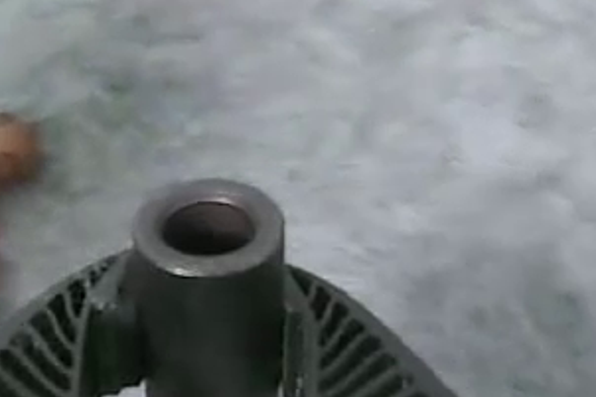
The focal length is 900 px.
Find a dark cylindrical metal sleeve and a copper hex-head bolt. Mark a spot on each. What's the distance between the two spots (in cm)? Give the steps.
Dark cylindrical metal sleeve: at (202, 279), depth ≈ 10.7 cm
Copper hex-head bolt: at (0, 147), depth ≈ 24.9 cm
Gap in the image plane ≈ 6.2 cm
Depth gap = 24.9 − 10.7 = 14.2 cm
Total distance = √(gap in the image plane² + depth gap²) = √(6.2² + 14.2²) = 15.5 cm
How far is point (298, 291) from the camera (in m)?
0.122
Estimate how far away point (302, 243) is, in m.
0.245
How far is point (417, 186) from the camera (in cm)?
25.0
